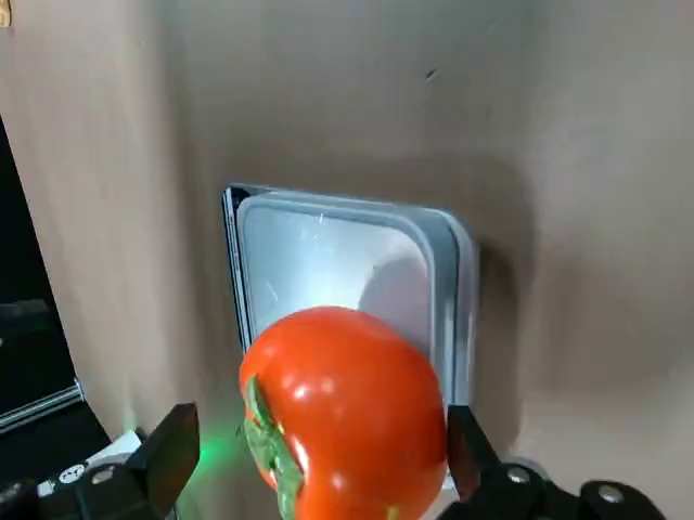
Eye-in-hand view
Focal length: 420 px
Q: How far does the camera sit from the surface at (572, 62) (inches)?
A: 5.6in
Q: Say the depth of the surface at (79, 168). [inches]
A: 24.4in
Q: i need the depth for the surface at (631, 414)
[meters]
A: 0.159m
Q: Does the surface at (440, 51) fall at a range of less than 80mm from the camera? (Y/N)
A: N
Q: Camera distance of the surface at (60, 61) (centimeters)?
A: 55.3cm
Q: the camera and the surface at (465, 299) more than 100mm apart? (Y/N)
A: Y
